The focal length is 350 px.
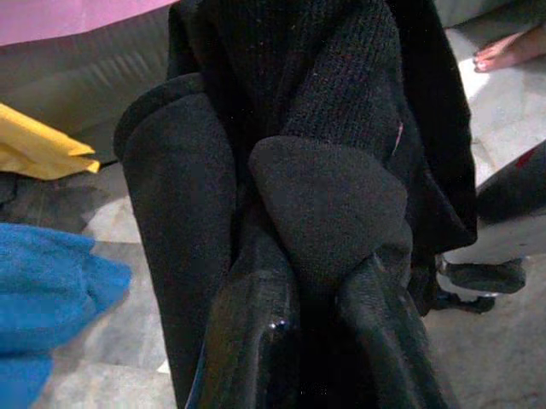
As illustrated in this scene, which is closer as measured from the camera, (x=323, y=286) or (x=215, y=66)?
(x=323, y=286)

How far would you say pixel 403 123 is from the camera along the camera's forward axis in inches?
4.28

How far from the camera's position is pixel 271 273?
0.064 meters

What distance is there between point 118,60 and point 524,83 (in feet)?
3.292

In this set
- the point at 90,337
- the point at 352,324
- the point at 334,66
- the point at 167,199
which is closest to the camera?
the point at 352,324

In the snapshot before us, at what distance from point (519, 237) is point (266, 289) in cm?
32.8

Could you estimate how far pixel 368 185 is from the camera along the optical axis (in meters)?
0.076

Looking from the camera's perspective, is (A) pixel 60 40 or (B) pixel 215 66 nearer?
(B) pixel 215 66

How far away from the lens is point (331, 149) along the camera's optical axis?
2.96 inches

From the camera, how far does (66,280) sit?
612 mm

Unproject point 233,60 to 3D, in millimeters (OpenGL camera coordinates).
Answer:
(-12, 40, -95)

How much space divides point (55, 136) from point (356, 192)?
706 millimetres

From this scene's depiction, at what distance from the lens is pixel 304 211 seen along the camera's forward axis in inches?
2.76

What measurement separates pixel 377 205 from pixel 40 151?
29.78 inches

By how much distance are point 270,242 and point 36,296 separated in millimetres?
668

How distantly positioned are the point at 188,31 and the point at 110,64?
67.5 cm

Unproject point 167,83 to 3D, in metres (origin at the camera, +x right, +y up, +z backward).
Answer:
(-0.035, 0.038, -0.110)

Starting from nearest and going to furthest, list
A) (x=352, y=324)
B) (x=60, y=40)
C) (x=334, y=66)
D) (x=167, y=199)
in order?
(x=352, y=324) → (x=334, y=66) → (x=167, y=199) → (x=60, y=40)

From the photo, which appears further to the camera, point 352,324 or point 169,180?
point 169,180

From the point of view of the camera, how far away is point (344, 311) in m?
0.062

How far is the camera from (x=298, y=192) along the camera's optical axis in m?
0.072

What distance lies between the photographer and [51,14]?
646mm

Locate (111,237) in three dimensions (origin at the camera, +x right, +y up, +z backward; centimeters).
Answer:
(-45.1, -9.3, -92.9)
